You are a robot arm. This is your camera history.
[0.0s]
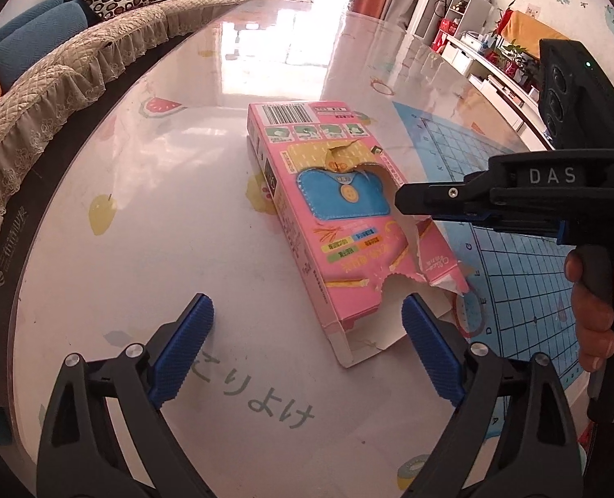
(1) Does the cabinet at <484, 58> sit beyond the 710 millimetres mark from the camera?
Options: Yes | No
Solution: Yes
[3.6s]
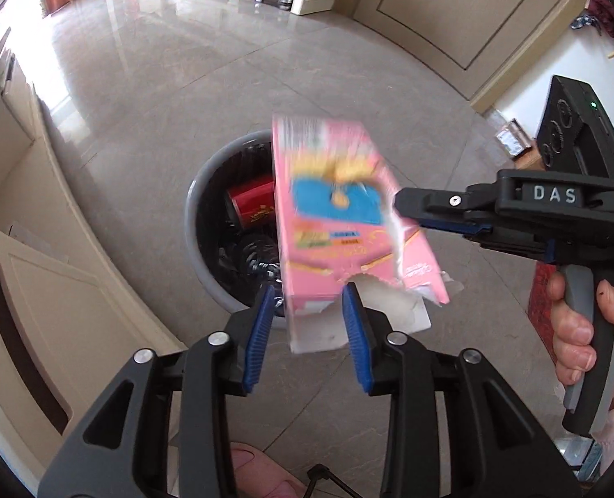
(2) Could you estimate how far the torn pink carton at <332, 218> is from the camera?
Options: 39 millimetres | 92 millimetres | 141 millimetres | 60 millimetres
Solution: 141 millimetres
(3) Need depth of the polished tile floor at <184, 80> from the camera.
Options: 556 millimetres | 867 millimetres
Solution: 556 millimetres
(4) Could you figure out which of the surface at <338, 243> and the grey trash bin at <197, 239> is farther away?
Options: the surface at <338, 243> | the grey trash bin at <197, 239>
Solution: the grey trash bin at <197, 239>
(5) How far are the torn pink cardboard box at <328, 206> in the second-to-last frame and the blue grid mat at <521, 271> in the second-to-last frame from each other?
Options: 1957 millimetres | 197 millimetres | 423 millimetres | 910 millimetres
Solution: 197 millimetres
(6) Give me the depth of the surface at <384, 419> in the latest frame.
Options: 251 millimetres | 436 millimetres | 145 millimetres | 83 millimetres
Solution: 436 millimetres
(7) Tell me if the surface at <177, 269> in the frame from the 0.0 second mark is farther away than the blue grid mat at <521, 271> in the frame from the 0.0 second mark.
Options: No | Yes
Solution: No
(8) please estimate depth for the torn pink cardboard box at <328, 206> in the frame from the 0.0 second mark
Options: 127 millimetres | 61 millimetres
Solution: 127 millimetres
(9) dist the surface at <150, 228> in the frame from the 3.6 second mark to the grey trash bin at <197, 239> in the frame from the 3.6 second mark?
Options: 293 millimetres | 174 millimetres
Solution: 293 millimetres
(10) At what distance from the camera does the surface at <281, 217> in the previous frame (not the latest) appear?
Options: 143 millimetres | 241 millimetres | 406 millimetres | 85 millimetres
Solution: 143 millimetres
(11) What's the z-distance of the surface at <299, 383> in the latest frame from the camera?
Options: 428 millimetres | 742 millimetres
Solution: 428 millimetres
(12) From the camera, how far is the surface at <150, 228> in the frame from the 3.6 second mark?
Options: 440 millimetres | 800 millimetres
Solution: 440 millimetres
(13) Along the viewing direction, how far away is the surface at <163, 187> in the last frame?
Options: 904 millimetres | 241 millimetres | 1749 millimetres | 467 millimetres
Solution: 467 millimetres
